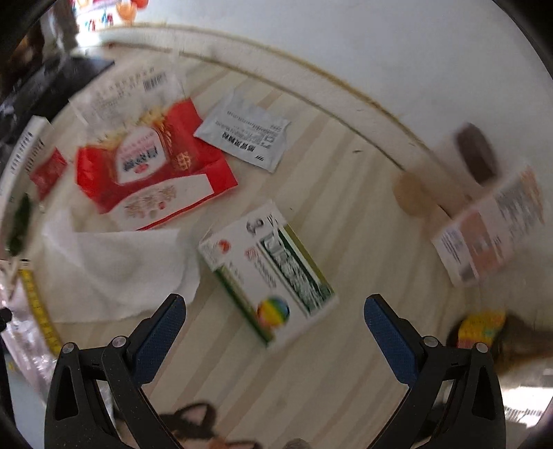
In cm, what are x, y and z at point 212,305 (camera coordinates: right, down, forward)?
(-5.9, 6.6, 18.9)

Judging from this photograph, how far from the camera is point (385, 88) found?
0.21 meters

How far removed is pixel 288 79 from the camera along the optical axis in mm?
272

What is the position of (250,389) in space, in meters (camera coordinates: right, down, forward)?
(-0.025, 0.151, 0.172)

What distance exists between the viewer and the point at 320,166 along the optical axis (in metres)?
0.25

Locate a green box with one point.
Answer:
(270, 273)

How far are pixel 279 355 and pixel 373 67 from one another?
34.5 cm

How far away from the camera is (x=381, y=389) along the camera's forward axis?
0.19 m

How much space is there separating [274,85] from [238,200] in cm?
21.5

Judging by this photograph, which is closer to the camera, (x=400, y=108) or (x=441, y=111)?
(x=441, y=111)

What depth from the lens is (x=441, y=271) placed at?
0.25 m

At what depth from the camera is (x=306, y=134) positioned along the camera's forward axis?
0.867ft

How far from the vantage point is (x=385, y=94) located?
0.702 ft

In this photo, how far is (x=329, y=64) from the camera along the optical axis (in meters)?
0.22

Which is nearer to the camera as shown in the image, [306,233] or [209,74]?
[306,233]

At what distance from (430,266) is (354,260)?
0.13 meters

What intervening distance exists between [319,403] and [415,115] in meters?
0.37
